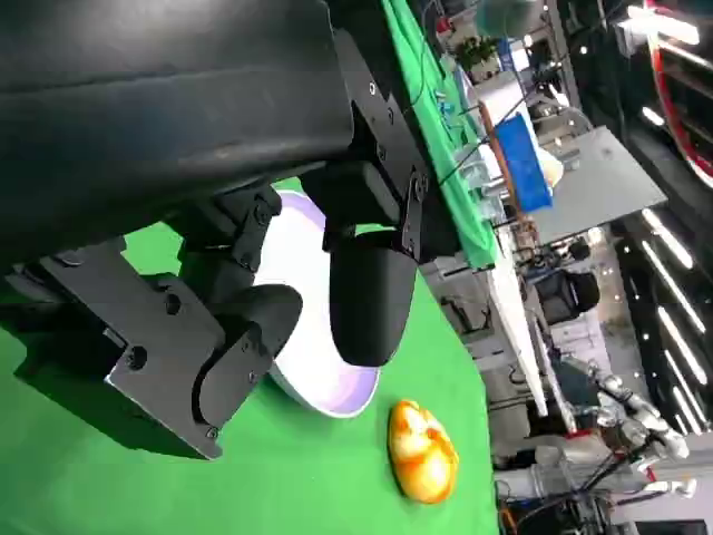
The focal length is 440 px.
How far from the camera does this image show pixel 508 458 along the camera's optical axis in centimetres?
270.8

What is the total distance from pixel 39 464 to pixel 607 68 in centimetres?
597.5

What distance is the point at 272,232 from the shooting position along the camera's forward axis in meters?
0.371

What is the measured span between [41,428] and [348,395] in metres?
0.241

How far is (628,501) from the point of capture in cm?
236.6

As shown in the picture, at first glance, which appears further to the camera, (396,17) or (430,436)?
(396,17)

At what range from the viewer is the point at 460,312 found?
3.135 metres

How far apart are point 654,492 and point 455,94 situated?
2.401 m

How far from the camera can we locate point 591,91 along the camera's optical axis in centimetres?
501.6

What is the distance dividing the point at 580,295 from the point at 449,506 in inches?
129.28

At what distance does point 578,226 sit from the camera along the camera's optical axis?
1318 millimetres

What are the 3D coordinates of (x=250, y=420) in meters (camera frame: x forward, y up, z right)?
(0.282, -0.098, -0.072)

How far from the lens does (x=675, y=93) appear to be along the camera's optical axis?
4672 millimetres

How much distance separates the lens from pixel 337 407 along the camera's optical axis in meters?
0.356

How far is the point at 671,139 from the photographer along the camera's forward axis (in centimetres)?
485.2

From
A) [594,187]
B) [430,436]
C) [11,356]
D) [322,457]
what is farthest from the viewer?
[594,187]

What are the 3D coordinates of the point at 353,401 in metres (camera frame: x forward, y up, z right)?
(0.373, -0.113, -0.007)

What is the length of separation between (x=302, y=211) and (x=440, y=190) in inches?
23.67

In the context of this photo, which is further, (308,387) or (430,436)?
(430,436)

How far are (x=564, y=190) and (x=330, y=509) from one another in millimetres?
1398

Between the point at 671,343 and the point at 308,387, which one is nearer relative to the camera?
the point at 308,387

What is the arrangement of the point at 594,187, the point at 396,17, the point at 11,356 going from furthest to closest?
1. the point at 594,187
2. the point at 396,17
3. the point at 11,356

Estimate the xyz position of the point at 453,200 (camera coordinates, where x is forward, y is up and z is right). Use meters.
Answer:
(0.967, 0.153, 0.201)
